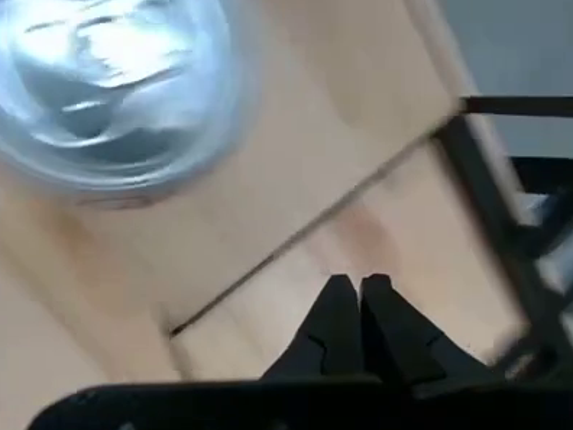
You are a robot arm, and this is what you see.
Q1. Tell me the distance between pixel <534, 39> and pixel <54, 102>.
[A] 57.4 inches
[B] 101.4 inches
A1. A

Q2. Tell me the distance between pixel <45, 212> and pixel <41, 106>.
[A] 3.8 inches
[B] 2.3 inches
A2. B

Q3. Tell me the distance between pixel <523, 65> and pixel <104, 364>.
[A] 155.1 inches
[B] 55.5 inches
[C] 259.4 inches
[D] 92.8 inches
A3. B

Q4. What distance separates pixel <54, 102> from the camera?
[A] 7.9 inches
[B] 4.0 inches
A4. A

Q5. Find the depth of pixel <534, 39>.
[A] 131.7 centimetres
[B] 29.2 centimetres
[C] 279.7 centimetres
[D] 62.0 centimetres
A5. A

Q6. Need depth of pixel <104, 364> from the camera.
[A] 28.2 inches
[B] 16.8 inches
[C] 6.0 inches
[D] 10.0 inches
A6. D

